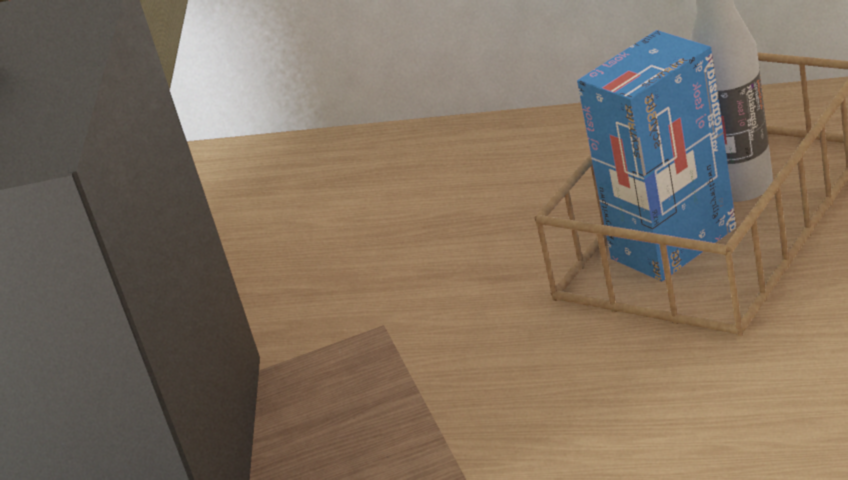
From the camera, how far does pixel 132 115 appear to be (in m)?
1.226

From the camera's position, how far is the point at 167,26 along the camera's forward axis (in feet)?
4.728

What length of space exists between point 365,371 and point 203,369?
20.3 centimetres

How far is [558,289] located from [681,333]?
12.4 centimetres

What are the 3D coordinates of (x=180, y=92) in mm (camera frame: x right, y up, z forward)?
(-257, 156, 1831)

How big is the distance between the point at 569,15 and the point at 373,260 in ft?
1.054

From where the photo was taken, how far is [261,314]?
5.118ft

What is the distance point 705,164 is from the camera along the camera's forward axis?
1.457m

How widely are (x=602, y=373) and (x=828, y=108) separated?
1.019 ft

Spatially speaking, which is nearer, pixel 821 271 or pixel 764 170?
pixel 821 271

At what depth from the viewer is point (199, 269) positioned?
1.339 m

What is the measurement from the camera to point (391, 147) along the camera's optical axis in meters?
1.759

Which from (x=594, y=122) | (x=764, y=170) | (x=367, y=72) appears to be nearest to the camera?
(x=594, y=122)

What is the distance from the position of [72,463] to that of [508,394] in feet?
1.218

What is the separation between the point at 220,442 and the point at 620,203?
1.311ft

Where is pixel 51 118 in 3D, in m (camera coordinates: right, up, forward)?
(-0.243, 0.079, 1.130)

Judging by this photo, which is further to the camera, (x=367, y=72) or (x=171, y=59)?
(x=367, y=72)

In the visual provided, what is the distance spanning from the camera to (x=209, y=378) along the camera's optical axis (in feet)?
4.271

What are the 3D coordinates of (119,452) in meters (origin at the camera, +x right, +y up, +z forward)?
(-0.207, -0.144, 1.180)

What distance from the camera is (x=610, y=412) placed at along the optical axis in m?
1.345

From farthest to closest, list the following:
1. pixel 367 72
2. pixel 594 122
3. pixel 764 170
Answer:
pixel 367 72, pixel 764 170, pixel 594 122

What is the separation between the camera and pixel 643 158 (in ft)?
4.609
